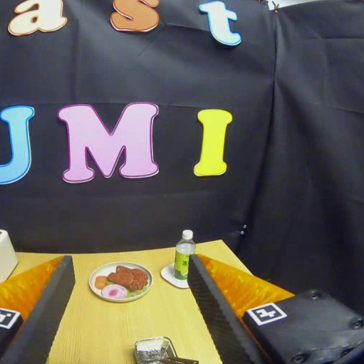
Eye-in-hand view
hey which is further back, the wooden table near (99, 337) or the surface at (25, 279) The wooden table near (99, 337).
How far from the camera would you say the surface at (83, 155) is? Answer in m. Approx. 0.721 meters.
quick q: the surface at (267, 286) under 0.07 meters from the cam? No.
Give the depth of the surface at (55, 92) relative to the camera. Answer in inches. Approx. 24.5 inches.
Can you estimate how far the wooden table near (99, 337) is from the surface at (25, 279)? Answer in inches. Approx. 21.0 inches.
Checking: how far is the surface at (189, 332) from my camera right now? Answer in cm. Approx. 47.6 centimeters.
